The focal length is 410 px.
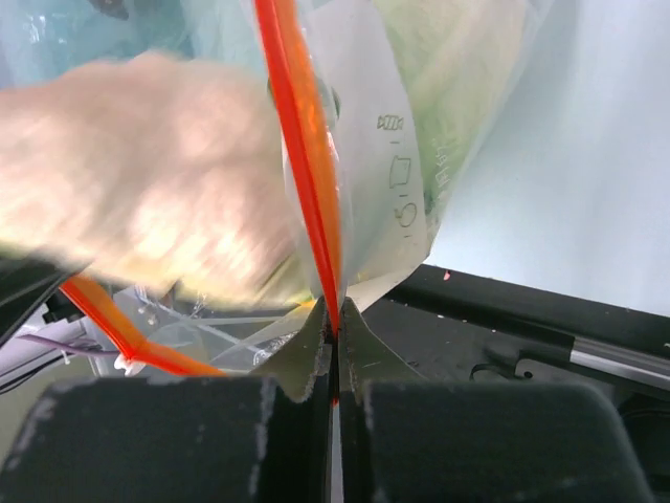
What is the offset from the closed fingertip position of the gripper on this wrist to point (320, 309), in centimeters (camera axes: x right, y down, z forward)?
(-0.3, 0.0, -2.8)

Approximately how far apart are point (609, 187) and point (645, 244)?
4.3cm

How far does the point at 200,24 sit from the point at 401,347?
1.158ft

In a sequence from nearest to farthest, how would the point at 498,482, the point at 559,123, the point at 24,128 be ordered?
the point at 498,482 < the point at 24,128 < the point at 559,123

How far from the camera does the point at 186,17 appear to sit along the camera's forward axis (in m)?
0.371

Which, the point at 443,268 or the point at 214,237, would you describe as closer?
the point at 214,237

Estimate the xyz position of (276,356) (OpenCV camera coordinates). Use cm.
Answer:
(-1.2, 2.3, 8.7)

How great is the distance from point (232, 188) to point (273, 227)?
16 millimetres

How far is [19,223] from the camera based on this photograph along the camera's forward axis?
10.3cm

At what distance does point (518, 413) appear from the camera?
0.031 meters

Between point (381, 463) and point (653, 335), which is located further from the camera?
point (653, 335)

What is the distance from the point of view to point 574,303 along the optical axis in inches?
11.39

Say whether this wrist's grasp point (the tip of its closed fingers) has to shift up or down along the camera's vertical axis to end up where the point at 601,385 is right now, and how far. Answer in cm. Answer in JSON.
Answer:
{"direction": "down", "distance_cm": 7.7}

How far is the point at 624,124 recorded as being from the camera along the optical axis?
0.763 feet

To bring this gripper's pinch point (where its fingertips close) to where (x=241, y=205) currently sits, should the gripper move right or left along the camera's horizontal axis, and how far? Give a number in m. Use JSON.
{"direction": "left", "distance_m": 0.025}

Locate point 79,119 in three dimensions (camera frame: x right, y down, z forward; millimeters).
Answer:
(-62, -32, 99)

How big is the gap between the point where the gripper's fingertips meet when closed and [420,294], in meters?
0.228

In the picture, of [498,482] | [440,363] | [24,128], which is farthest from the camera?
[440,363]

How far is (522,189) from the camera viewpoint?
0.276m

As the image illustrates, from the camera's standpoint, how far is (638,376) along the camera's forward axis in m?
0.275

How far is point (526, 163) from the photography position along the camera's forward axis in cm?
26.9

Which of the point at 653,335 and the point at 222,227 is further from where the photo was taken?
the point at 653,335

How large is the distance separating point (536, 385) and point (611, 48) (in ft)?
0.879

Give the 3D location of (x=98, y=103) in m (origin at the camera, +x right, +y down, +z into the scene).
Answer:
(-0.059, -0.037, 0.102)

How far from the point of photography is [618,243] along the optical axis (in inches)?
10.10

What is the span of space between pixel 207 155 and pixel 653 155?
0.831 feet
